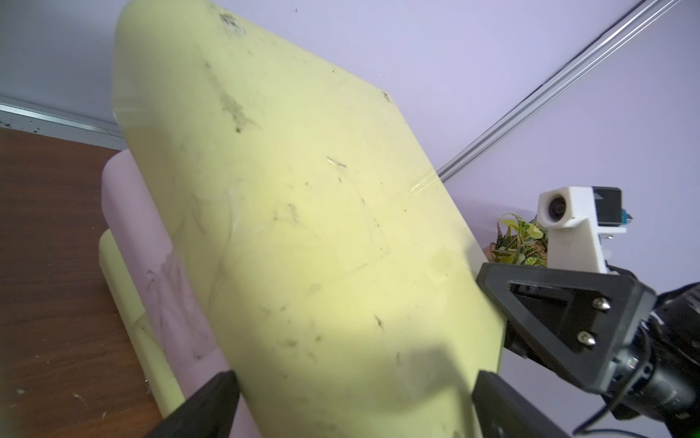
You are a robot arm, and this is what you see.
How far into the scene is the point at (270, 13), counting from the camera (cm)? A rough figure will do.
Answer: 26cm
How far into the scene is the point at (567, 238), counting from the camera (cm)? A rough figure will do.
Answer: 21cm
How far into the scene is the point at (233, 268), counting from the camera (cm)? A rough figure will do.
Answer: 8cm
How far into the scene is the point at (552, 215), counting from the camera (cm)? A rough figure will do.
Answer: 23cm
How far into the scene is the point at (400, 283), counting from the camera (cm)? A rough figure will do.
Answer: 11cm
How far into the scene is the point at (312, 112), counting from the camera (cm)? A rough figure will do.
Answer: 13cm
